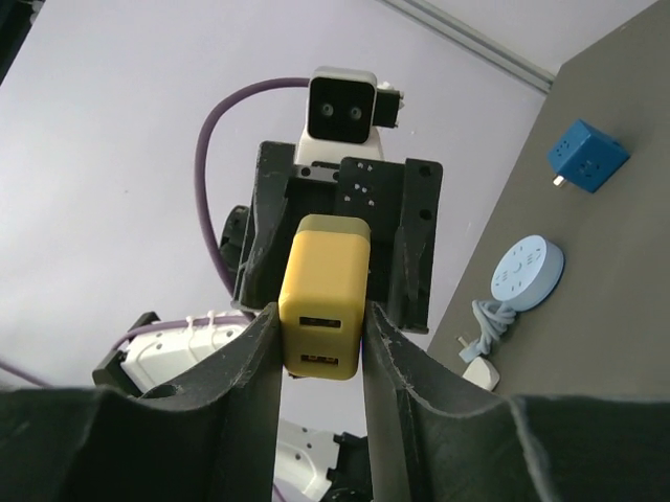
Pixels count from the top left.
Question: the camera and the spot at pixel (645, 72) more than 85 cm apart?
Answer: no

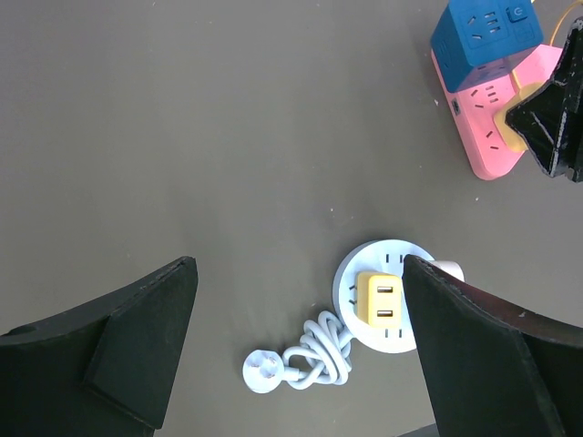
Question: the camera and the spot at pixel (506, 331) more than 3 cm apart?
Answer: yes

